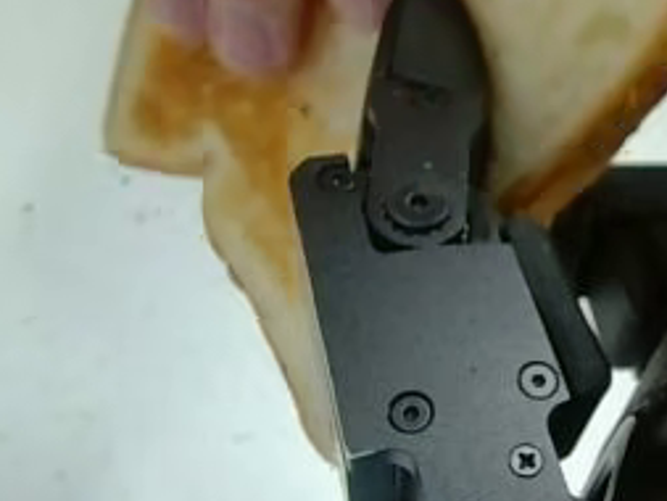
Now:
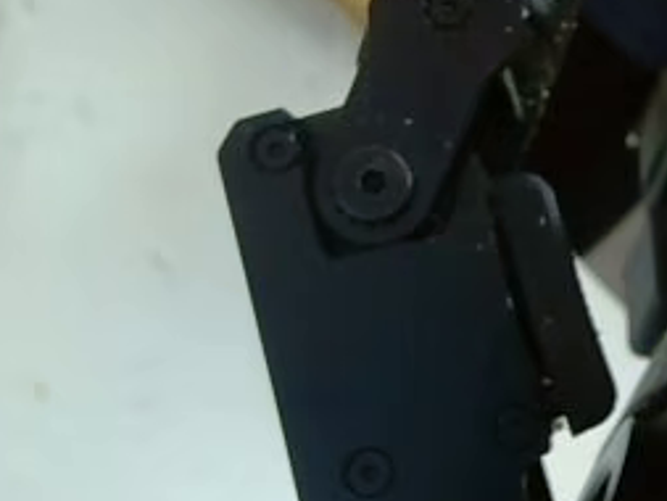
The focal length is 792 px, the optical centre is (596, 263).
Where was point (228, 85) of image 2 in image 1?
out of view
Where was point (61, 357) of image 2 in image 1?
[40, 175]
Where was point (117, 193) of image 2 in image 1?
out of view
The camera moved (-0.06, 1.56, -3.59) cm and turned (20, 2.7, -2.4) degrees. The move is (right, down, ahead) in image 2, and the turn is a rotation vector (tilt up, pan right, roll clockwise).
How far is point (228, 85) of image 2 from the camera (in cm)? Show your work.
Match in image 1: out of view, so can't triangulate
Depth by eye ≈ 36.7 cm
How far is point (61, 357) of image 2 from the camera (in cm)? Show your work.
Match in image 1: (40, 175)
Lens distortion: small
Corrected for the turn = (40, 175) rotated by (-20, -2.7, 2.4) degrees = (-30, 432)
Shift in x = -30 − 61 = -91 px
Pixels from centre = -30 − 596 = -626 px
Depth = (focal length × move right − pixels from centre × move ahead) / shift = (792 × (-0.06) − (-626) × (-3.59)) / (-91) = (-47.52 − 2247.34) / (-91) = -2294.86 / (-91) = 25.2 cm
